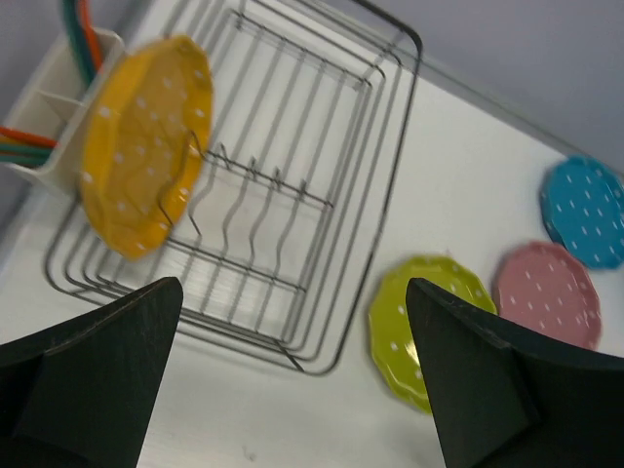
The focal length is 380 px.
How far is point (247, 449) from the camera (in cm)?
39.6
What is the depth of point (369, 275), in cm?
48.2
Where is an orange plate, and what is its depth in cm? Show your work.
Location: (146, 141)
Edge pixels: (113, 249), (178, 35)
Size in pixels = sqrt((178 - 113)^2 + (249 - 35)^2) = 224 px
Actual size ≈ 17.1 cm
Distance = focal length * actual size / size in pixels = 380 * 17.1 / 224 = 29.0 cm
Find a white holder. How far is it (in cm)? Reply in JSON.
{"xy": [50, 133], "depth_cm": 29.6}
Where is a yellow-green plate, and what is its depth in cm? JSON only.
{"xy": [391, 326], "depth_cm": 47.0}
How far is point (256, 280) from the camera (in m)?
0.436
